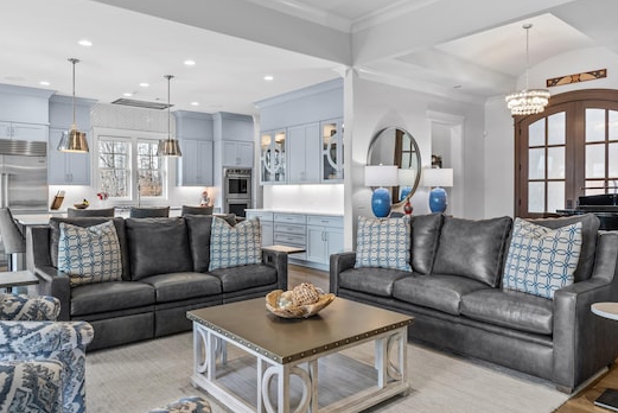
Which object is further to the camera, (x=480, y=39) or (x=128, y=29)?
(x=480, y=39)

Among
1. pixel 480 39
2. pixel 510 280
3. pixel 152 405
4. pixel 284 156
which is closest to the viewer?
pixel 152 405

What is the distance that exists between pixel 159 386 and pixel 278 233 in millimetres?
4972

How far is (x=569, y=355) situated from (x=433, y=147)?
19.0ft

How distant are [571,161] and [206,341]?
22.7 feet

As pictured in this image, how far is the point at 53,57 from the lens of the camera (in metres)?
5.51

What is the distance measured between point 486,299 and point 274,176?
5.35 meters

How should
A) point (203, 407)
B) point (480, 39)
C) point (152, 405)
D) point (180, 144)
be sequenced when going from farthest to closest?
point (180, 144)
point (480, 39)
point (152, 405)
point (203, 407)

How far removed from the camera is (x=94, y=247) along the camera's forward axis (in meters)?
3.62

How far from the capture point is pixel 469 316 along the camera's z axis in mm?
3199

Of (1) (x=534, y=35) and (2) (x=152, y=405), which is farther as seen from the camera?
(1) (x=534, y=35)

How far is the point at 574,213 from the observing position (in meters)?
5.35

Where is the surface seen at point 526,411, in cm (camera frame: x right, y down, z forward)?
(120, 114, 250)

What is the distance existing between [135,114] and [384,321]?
7.93 metres

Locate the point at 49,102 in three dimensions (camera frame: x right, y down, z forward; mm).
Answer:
(-4465, -1781, 7673)

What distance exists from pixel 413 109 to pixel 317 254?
2648mm

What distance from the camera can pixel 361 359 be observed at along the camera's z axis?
10.6 ft

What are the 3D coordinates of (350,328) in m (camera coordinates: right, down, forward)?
(0.23, 0.68, 2.52)

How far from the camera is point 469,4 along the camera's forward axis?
443cm

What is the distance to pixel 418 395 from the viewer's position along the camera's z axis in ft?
8.81

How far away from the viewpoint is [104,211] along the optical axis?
5077 millimetres

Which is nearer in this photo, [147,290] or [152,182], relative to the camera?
[147,290]

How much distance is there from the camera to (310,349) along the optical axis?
2.18m
